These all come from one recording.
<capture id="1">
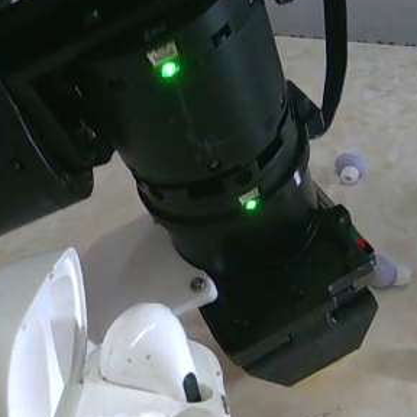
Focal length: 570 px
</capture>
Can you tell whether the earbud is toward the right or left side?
left

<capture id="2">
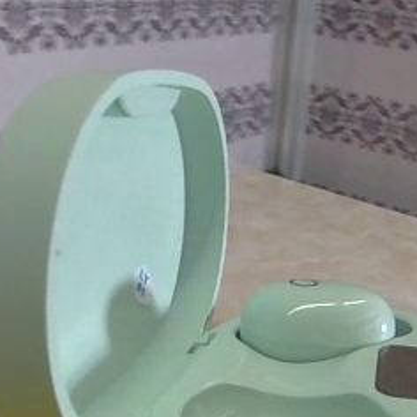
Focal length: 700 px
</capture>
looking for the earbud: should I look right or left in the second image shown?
right

